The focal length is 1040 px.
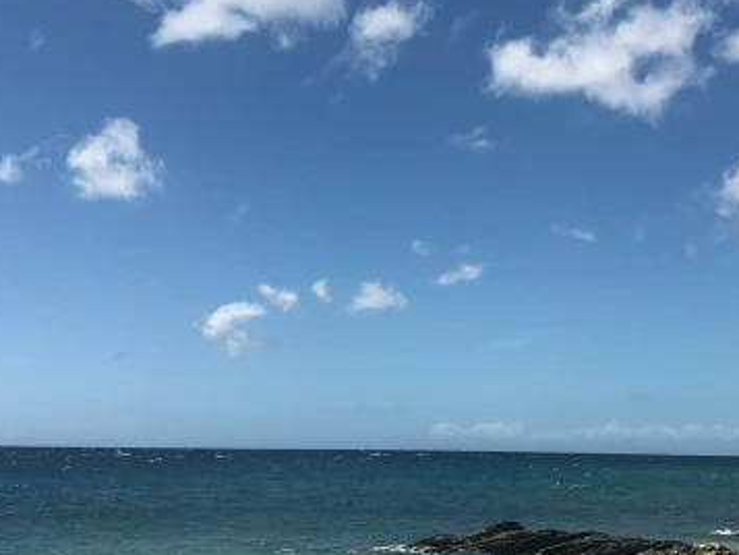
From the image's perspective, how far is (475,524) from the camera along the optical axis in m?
54.8

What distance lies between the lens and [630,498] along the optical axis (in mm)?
75827

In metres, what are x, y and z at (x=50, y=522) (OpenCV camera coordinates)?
(-15.40, 11.91, 52.61)

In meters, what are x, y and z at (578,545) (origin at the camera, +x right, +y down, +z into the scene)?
(7.22, 9.20, 35.62)

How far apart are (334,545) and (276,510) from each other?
67.0ft

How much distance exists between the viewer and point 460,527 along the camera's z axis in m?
53.1

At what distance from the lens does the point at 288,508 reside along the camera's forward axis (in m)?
64.0

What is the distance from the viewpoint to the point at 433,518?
189 feet

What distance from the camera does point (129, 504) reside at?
6740cm

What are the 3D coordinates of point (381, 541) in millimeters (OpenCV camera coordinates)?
(602, 11096, 44338)

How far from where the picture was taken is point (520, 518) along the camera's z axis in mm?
58524

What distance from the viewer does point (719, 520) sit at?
177 feet

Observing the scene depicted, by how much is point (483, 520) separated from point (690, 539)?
1641 centimetres

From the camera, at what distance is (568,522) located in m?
54.7
